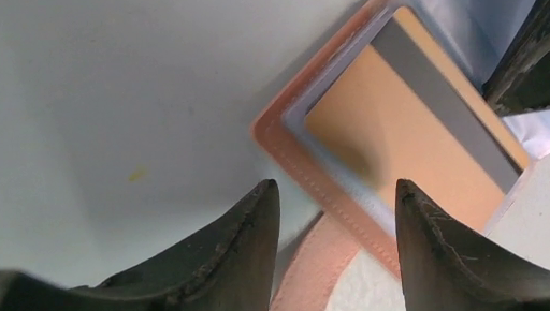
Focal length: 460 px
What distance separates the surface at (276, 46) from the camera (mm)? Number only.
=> 148
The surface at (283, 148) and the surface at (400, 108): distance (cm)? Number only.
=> 4.4
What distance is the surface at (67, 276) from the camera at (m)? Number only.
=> 0.141
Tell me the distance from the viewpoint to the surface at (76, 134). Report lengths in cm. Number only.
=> 13.6
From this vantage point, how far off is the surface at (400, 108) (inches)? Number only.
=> 6.2
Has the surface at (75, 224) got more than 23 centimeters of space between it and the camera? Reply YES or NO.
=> NO
